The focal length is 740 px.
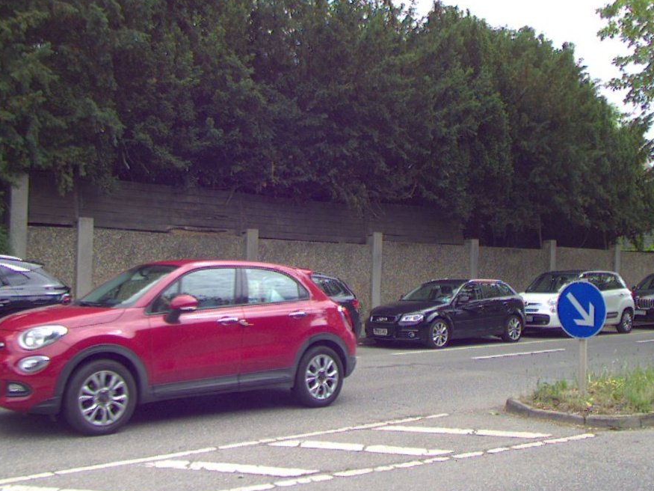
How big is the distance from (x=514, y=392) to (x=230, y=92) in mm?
9756

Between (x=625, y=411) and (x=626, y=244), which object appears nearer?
(x=625, y=411)

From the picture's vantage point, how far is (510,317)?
17.2m

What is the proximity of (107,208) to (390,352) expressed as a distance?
833 cm

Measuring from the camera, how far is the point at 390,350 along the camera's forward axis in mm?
8889

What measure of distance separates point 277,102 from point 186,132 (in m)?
2.27

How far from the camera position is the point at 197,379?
7.14 meters

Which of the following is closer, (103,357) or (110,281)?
(103,357)

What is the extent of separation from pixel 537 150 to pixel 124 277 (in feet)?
43.4

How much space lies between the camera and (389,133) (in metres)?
18.9

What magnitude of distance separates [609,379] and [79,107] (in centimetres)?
1030

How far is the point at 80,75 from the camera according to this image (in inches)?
548

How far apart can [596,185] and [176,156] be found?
16.0m

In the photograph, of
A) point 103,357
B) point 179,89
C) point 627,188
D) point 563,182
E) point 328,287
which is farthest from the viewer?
point 627,188

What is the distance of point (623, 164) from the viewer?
1047 inches

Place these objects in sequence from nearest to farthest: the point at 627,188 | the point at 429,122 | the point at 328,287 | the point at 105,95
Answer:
the point at 328,287
the point at 105,95
the point at 429,122
the point at 627,188

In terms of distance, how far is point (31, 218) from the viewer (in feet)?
45.3

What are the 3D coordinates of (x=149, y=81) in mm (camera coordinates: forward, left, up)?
(14521, 3566, 3133)

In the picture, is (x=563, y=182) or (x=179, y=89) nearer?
(x=179, y=89)

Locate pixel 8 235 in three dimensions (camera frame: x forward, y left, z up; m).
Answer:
(13.15, 5.85, 0.18)

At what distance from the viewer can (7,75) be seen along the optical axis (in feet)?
42.8

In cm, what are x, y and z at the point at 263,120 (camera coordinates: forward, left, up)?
(1662, 147, 270)

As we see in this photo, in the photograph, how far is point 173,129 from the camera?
50.5 ft
